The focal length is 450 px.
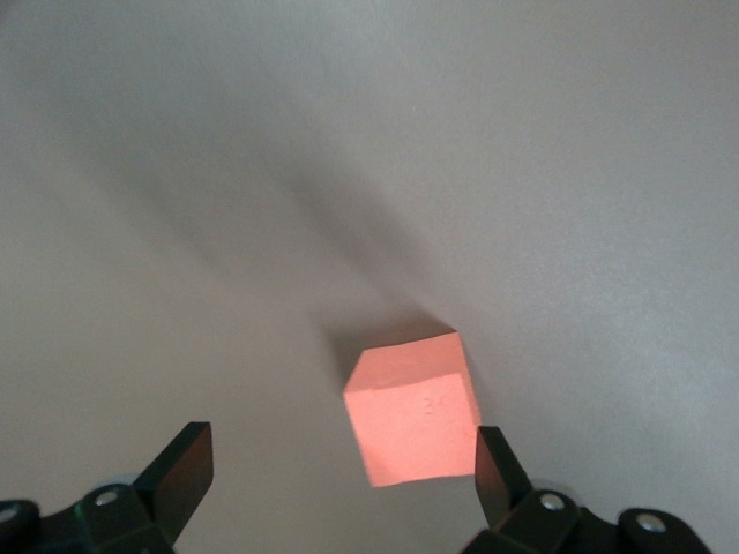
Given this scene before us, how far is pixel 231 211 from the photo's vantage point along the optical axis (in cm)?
27.7

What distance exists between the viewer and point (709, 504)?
26.4 centimetres

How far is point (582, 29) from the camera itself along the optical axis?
226 mm

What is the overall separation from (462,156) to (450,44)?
59 mm

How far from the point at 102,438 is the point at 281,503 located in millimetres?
144

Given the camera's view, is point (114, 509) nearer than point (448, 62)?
Yes

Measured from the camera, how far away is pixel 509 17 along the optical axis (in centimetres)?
23.0

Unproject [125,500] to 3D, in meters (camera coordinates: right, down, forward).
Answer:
(-0.057, 0.051, 0.103)

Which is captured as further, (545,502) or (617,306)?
(617,306)

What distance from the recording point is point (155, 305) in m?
0.300

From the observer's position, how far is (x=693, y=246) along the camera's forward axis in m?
0.239

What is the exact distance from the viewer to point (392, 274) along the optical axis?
0.269m

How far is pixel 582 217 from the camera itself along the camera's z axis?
0.245m

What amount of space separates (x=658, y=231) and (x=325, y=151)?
0.622 feet

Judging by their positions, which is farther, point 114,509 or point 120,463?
point 120,463

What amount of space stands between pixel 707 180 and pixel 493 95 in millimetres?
120

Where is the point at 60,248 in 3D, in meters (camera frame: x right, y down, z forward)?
(-0.213, -0.023, 0.302)

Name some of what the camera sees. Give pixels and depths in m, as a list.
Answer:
- orange block (413,410): 0.217 m
